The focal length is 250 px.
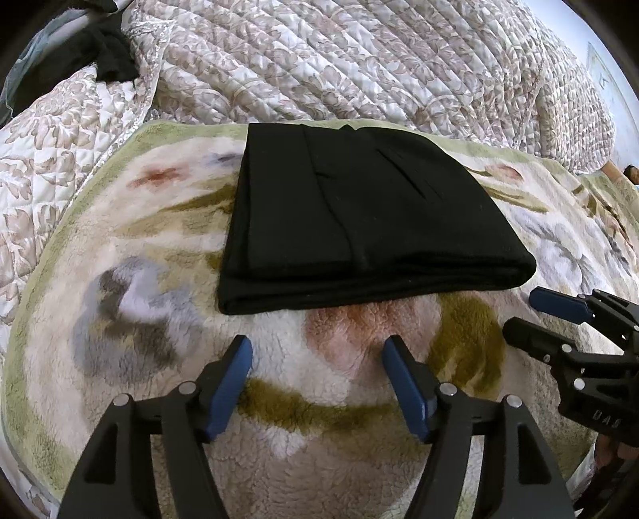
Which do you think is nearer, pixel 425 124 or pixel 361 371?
pixel 361 371

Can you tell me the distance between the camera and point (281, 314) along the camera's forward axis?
5.10 inches

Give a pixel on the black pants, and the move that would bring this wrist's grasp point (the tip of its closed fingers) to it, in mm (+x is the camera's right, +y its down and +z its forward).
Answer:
(359, 215), offset (25, -68, 5)

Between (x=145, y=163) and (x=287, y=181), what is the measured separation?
19.9 cm

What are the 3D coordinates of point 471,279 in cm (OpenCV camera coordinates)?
(9.5, 0.3, 12.9)

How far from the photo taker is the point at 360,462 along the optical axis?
8.0 centimetres

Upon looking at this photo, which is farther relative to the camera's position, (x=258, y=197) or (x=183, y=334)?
(x=258, y=197)

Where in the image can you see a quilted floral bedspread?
[359, 60]

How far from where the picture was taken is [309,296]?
0.128m

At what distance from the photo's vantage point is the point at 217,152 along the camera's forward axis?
0.808ft

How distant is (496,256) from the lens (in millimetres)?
120

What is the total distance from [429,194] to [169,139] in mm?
334

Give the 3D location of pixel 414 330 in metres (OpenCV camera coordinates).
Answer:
(0.052, 0.030, 0.121)

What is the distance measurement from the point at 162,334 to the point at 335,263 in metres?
0.097

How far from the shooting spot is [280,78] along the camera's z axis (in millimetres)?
292

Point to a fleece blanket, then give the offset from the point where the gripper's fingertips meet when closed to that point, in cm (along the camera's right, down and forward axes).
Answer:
(120, 279), offset (-12.9, -3.1, -0.6)

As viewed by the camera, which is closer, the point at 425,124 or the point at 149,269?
the point at 149,269

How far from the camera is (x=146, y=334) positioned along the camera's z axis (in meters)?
0.105

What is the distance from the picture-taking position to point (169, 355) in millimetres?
101

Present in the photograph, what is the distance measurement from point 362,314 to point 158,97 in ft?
1.473
